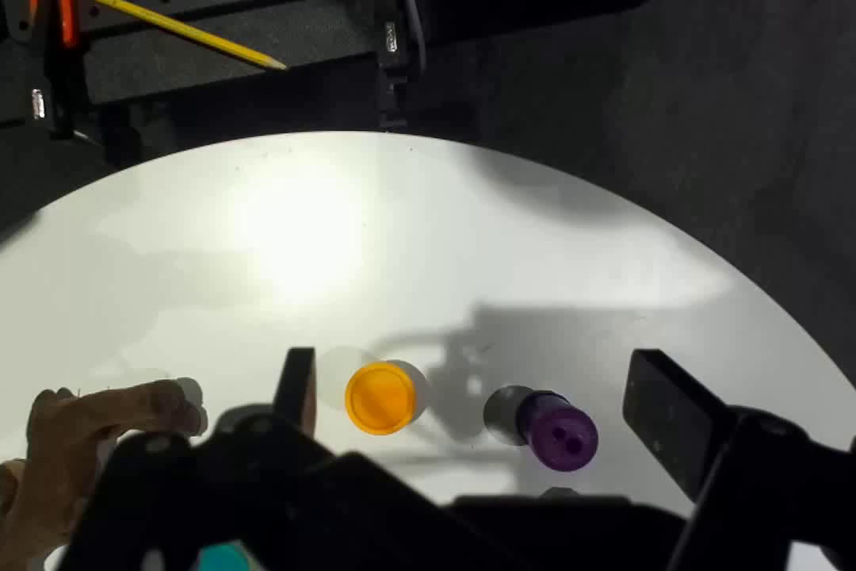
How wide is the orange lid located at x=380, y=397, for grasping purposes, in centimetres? roughly 4.8 cm
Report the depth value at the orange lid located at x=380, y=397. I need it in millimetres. roughly 401 mm
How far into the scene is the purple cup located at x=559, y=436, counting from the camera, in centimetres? roughly 40.2 cm
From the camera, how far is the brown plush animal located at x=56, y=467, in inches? roughly 16.7 in
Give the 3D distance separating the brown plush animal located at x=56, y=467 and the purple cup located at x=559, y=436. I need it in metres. roughly 0.362 m
